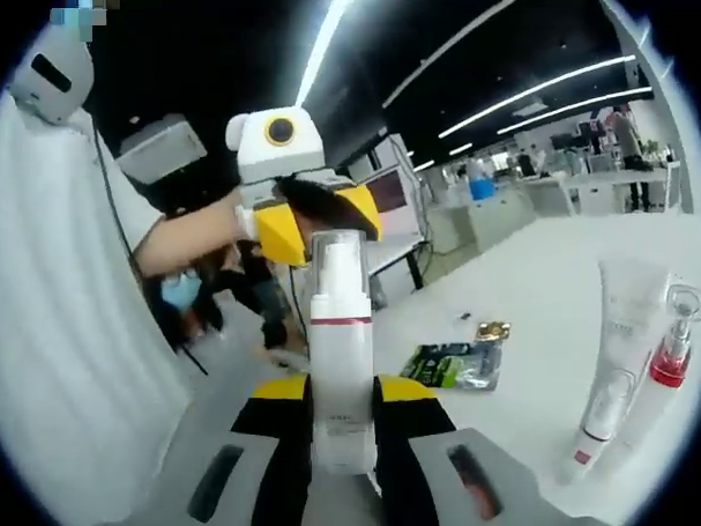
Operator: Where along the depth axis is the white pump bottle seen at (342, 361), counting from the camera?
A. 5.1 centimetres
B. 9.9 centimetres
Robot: B
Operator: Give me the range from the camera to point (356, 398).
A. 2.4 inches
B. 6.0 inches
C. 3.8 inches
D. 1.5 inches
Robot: C
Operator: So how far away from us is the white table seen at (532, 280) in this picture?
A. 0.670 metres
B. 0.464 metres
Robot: B
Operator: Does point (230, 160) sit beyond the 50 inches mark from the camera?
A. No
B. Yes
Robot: B
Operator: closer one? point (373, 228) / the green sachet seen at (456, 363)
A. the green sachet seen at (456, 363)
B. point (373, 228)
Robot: B
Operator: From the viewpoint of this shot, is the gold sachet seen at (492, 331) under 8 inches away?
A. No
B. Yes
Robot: A
